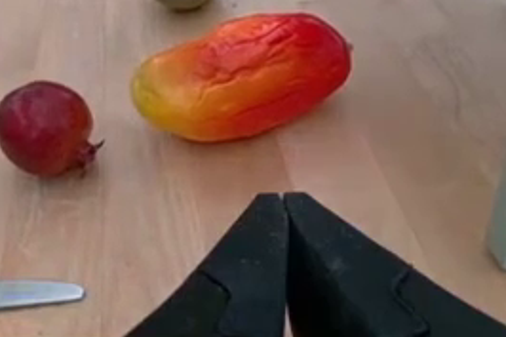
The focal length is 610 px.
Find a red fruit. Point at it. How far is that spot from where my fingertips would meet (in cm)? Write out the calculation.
Where the fingertips would meet: at (280, 214), depth ~ 10.9 cm
Red fruit: at (46, 120), depth ~ 30.4 cm
Ahead = object depth - fingertip depth = 30.4 - 10.9 = 19.5 cm
Right of the fingertips ~ -9.7 cm
Down from the fingertips ~ -1.3 cm
Distance = sqrt(ahead**2 + right**2 + down**2) = sqrt(19.5**2 + (-9.7)**2 + (-1.3)**2) = 21.8 cm
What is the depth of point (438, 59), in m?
0.387
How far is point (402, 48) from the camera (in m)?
0.401
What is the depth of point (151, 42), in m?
0.428
